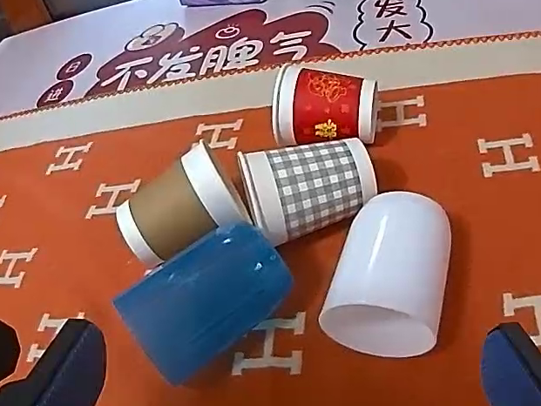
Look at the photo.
(1) If the picture were rotated 90 degrees clockwise, would the red cup at (x=315, y=105) appear above or below the blue plastic cup at (x=228, y=282)?
Solution: Below.
(2) Would the claim 'the red cup at (x=315, y=105) sits to the left of the blue plastic cup at (x=228, y=282) from the camera's view' be accurate?
Solution: No.
